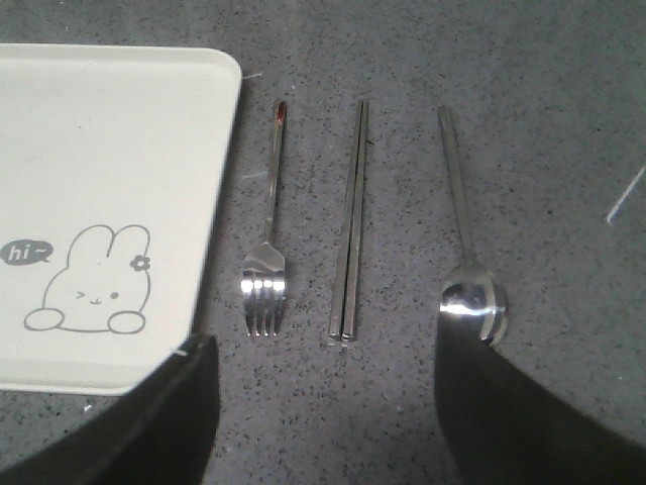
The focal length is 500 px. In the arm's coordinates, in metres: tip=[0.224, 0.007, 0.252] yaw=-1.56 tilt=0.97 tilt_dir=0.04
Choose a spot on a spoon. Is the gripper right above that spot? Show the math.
Spoon: at (474, 300)
Where the gripper would land: (346, 474)
Offset right in the image ≈ 0.075 m
Offset up in the image ≈ 0.087 m
Image right, in the arm's axes = (cos(yaw), sin(yaw)) = (cos(-1.56), sin(-1.56)) = (0.011, -1.000)
Image up, in the arm's axes = (-sin(yaw), cos(yaw)) = (1.000, 0.011)
Move = offset right × image right + offset up × image up = 0.075 × (0.011, -1.000) + 0.087 × (1.000, 0.011) = (0.088, -0.074) m
Goal = tip + move = (0.224, 0.007) + (0.088, -0.074) = (0.312, -0.067) m
Distance to move = √(0.088² + (-0.074)²) = 0.115 m
Lined up (within 0.02 m)? 0.115 ≥ 0.02, so no
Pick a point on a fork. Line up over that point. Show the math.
Fork: at (263, 265)
Where the gripper would land: (346, 474)
Offset right in the image ≈ -0.045 m
Offset up in the image ≈ 0.110 m
Image right, in the arm's axes = (cos(yaw), sin(yaw)) = (cos(-1.56), sin(-1.56)) = (0.011, -1.000)
Image up, in the arm's axes = (-sin(yaw), cos(yaw)) = (1.000, 0.011)
Move = offset right × image right + offset up × image up = -0.045 × (0.011, -1.000) + 0.110 × (1.000, 0.011) = (0.110, 0.046) m
Goal = tip + move = (0.224, 0.007) + (0.110, 0.046) = (0.334, 0.053) m
Distance to move = √(0.110² + 0.046²) = 0.119 m
Lined up before the move (within 0.02 m)? 0.119 ≥ 0.02, so no
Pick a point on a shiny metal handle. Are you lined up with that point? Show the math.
Shiny metal handle: at (445, 118)
Where the gripper would land: (346, 474)
Offset right in the image ≈ 0.080 m
Offset up in the image ≈ 0.231 m
Image right, in the arm's axes = (cos(yaw), sin(yaw)) = (cos(-1.56), sin(-1.56)) = (0.011, -1.000)
Image up, in the arm's axes = (-sin(yaw), cos(yaw)) = (1.000, 0.011)
Move = offset right × image right + offset up × image up = 0.080 × (0.011, -1.000) + 0.231 × (1.000, 0.011) = (0.232, -0.077) m
Goal = tip + move = (0.224, 0.007) + (0.232, -0.077) = (0.456, -0.070) m
Distance to move = √(0.232² + (-0.077)²) = 0.244 m
Lined up (within 0.02 m)? 0.244 ≥ 0.02, so no
